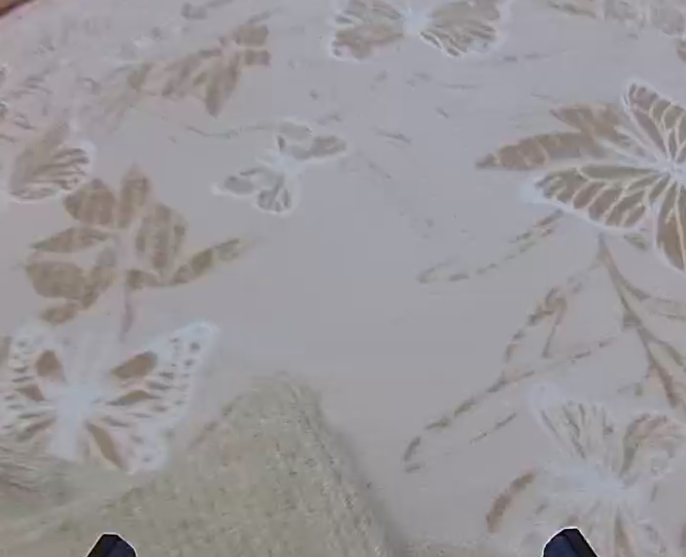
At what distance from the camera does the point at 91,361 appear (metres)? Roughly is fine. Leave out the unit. 0.24
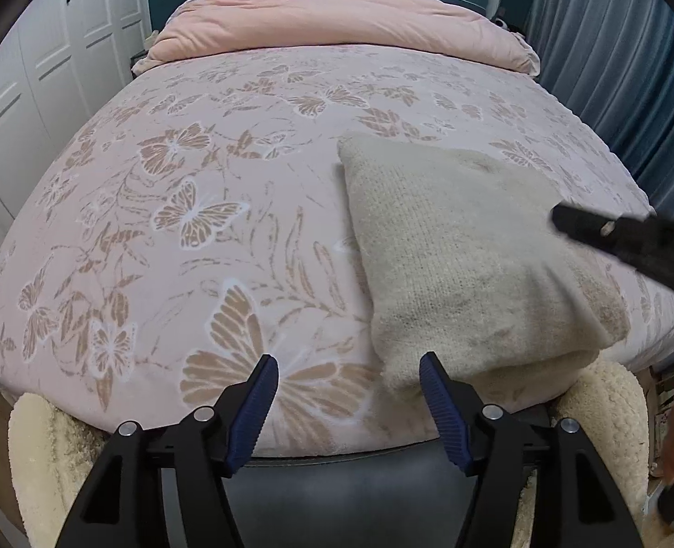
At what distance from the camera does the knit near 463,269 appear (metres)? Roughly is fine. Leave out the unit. 0.17
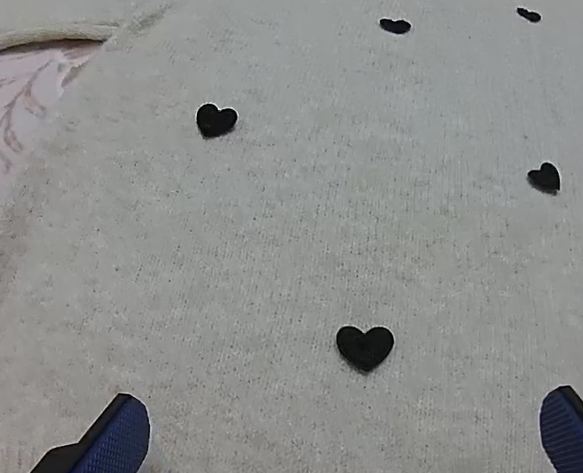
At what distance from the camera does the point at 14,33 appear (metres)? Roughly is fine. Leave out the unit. 0.28
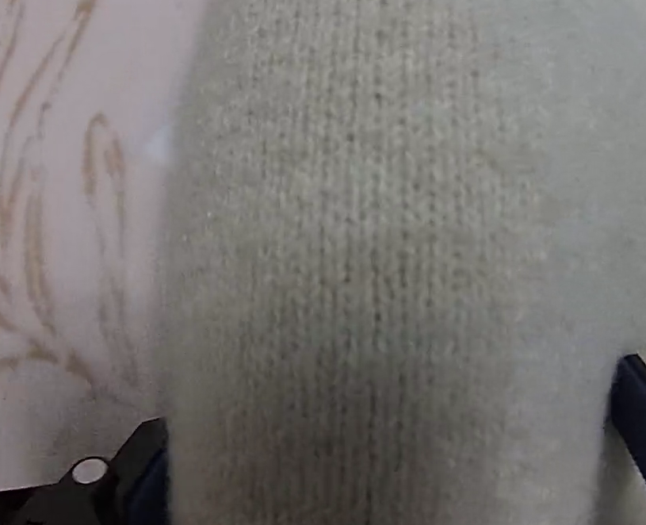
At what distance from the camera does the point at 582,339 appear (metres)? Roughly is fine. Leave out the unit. 0.09
